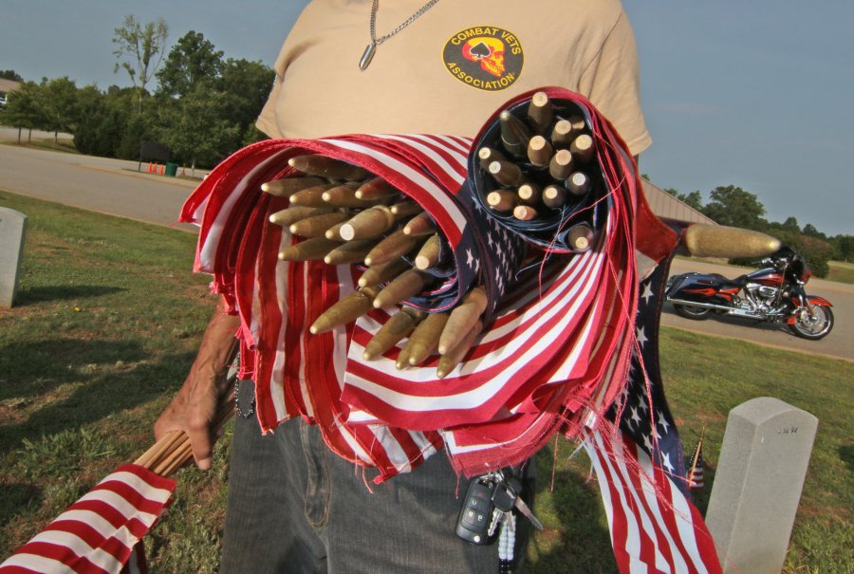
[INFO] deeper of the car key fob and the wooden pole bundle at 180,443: The wooden pole bundle.
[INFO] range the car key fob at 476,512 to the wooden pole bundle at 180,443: 1.5 ft.
